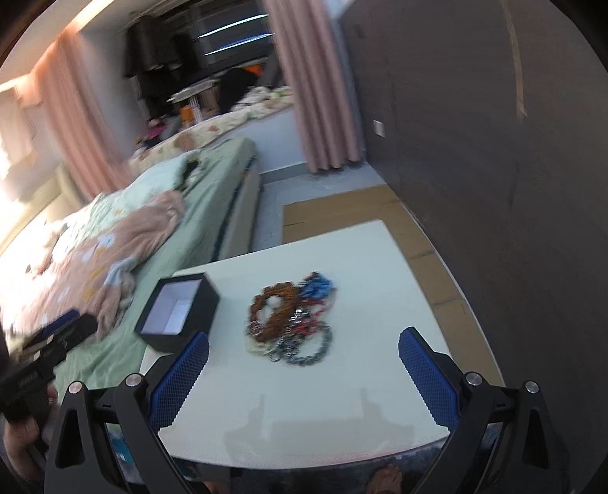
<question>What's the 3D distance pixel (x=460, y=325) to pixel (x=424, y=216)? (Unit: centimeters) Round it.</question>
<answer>roughly 53 centimeters</answer>
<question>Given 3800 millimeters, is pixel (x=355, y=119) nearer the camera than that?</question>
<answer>yes</answer>
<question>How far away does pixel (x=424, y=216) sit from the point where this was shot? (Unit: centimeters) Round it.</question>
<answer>roughly 99 centimeters</answer>
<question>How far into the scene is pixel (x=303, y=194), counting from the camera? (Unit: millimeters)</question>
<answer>roughly 1629 millimeters</answer>
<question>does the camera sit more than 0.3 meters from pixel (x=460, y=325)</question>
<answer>yes</answer>
